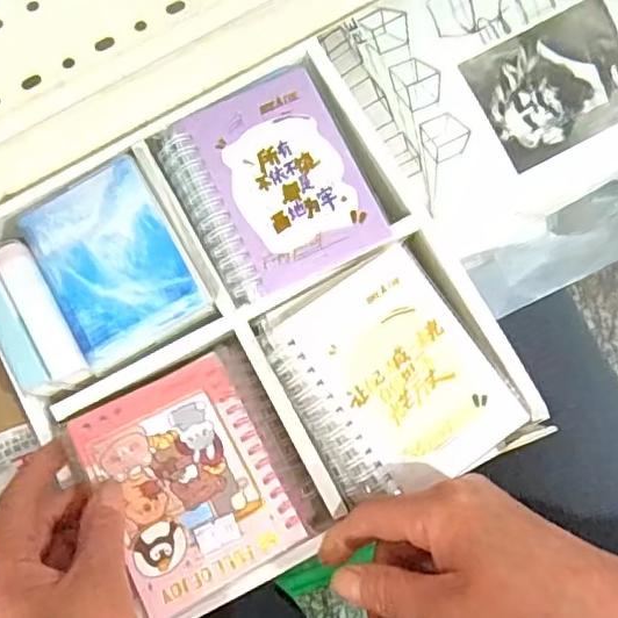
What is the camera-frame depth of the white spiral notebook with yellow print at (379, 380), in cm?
34.3
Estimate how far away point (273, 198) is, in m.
0.361
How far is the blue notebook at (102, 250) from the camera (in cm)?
37.0
